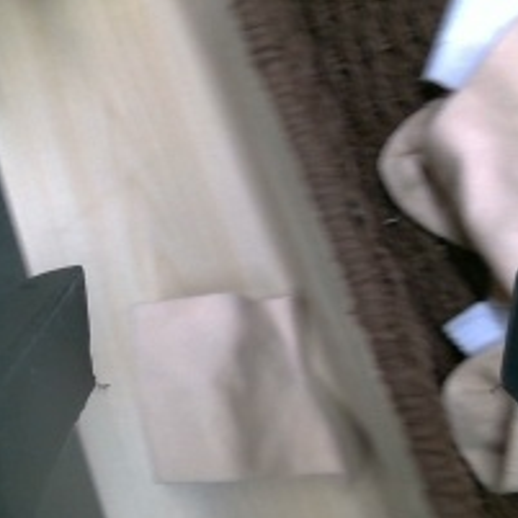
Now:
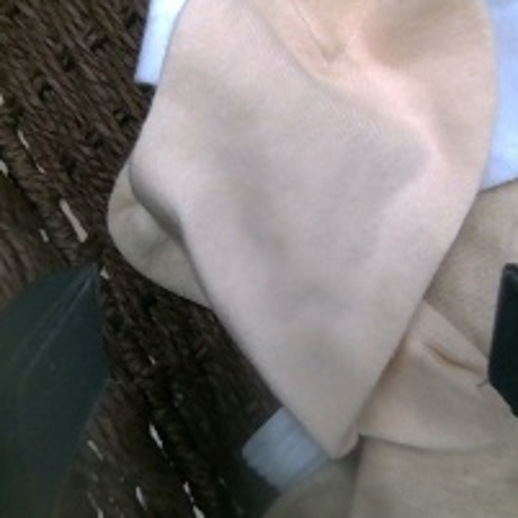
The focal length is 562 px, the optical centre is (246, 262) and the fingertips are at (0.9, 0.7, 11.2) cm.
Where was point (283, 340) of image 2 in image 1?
[514, 244]
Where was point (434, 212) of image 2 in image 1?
out of view
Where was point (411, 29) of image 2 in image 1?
out of view
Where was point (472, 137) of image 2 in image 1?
out of view
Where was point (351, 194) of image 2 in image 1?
out of view
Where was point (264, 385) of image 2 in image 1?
[483, 276]
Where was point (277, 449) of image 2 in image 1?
[473, 328]
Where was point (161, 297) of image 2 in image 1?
[399, 222]
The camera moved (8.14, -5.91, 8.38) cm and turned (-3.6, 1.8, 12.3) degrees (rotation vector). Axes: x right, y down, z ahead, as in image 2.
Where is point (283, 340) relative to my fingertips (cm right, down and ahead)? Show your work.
Same point in image 1: (514, 244)
Lens distortion: small
With the camera's turn undone = (514, 244) rotated by (3.6, -1.8, -12.3) degrees = (481, 155)
Shift in x = 481 − 283 = 198 px
Pixels from centre = 481 − 246 = 235 px
Depth = (focal length × move right − pixels from centre × move ahead) ÷ shift = (562 × 8.14 − 235 × 8.38) ÷ 198 = (4574.68 − 1969.3) ÷ 198 = 2605.38 ÷ 198 = 13.2 cm
Right of the camera = (x − centre x) × depth ÷ focal length = (283 − 246) × 13.2 ÷ 562 = 0.9 cm
Down from the camera = (y − centre y) × depth ÷ focal length = (340 − 262) × 13.2 ÷ 562 = 1.8 cm
From the fingertips = (right, down, depth) − fingertips = (0.9, 1.8, 13.2) − (0.9, 0.7, 11.2) = (0.0, 1.1, 2.0) cm
Would closing now pinch that exact spot? maybe
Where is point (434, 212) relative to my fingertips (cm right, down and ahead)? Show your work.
Same point in image 1: out of view, so can't triangulate
Depth by eye ≈ 12.8 cm
Right of the camera = (x − centre x) × depth ÷ focal length = (434 − 246) × 12.8 ÷ 562 = 4.3 cm
Down from the camera = (y − centre y) × depth ÷ focal length = (212 − 262) × 12.8 ÷ 562 = -1.1 cm
From the fingertips = (right, down, depth) − fingertips = (4.3, -1.1, 12.8) − (0.9, 0.7, 11.2) = (3.4, -1.8, 1.6) cm
Would closing now pinch that exact spot? no
